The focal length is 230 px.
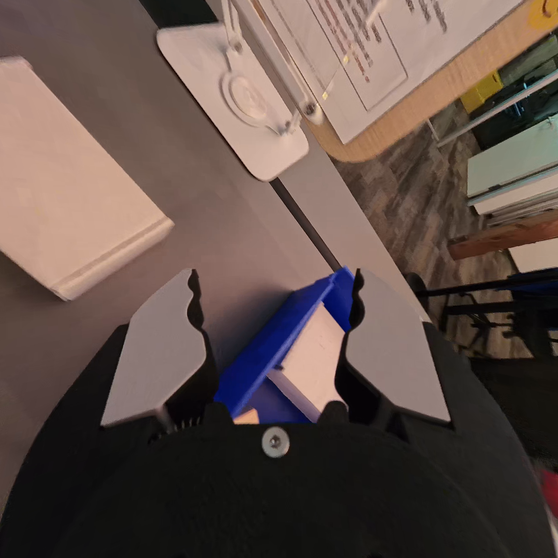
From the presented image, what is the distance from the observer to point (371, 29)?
0.674 ft

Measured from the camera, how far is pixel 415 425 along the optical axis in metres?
0.057

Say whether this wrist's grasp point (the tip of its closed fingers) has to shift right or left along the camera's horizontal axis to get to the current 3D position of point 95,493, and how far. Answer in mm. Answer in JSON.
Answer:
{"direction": "left", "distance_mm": 33}

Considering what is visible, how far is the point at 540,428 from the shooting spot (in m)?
0.904

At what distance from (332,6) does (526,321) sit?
8.834 ft

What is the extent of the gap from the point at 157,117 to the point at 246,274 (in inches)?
8.78

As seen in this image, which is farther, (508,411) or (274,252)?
(508,411)

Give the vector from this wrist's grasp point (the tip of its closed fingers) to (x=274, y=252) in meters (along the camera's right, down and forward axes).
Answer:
(-0.005, -0.034, 0.211)

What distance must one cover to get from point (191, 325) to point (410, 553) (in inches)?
3.04

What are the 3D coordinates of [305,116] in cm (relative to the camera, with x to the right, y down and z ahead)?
(2.7, -16.9, 24.4)

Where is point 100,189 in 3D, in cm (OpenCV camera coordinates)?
(-14.9, -7.5, 19.6)

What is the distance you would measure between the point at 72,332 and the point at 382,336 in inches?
10.19

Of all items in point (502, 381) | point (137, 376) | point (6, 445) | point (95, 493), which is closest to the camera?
point (95, 493)

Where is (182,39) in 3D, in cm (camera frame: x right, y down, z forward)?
(-13.3, -33.0, 32.3)

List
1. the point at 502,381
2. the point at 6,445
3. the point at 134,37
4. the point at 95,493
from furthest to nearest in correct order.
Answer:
the point at 502,381 → the point at 134,37 → the point at 6,445 → the point at 95,493

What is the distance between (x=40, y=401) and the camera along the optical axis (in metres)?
0.192

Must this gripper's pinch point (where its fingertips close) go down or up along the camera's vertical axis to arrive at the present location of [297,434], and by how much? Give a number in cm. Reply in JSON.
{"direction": "down", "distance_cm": 4.1}

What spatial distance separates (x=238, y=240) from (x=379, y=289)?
24.9 cm

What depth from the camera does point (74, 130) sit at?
19.2 cm

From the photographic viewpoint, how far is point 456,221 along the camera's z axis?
2948 millimetres

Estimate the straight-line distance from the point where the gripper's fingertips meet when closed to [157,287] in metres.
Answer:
0.173

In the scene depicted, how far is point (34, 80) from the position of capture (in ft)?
0.602

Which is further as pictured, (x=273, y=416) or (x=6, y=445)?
(x=273, y=416)

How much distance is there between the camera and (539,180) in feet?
9.168

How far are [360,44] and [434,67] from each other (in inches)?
2.71

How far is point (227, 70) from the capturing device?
1.180 feet

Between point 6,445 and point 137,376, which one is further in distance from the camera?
point 6,445
